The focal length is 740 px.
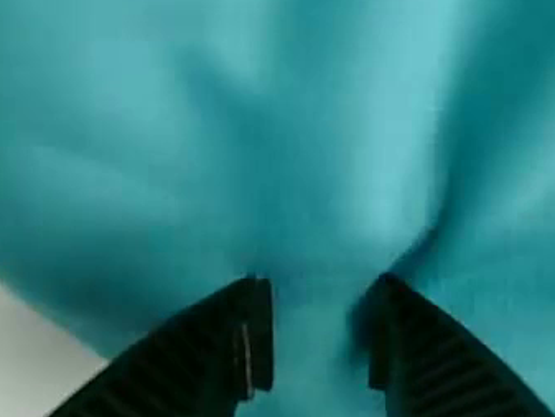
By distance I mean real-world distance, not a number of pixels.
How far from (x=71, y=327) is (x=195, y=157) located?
1.57 inches

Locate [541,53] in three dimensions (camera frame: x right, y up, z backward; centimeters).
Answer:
(4.3, 2.5, -11.9)

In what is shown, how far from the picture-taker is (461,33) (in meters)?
0.119

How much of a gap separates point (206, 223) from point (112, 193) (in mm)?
16

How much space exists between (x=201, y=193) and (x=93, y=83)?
0.98 inches

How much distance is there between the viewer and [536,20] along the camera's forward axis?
11.8 cm

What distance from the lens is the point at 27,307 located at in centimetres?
13.3

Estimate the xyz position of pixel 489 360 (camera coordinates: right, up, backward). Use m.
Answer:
(0.031, -0.022, -0.106)

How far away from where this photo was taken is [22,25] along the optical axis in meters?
0.110

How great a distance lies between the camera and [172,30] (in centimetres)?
11.3

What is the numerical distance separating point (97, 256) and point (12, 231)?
0.014 m

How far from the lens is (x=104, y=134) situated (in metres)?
0.119

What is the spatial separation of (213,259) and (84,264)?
0.86 inches

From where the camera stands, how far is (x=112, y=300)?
0.133 metres

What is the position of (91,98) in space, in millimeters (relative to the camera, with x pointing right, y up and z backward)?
(-29, 17, -116)

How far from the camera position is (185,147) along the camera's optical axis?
121 mm

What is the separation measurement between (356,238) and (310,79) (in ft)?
0.095

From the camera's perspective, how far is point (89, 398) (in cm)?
9.9
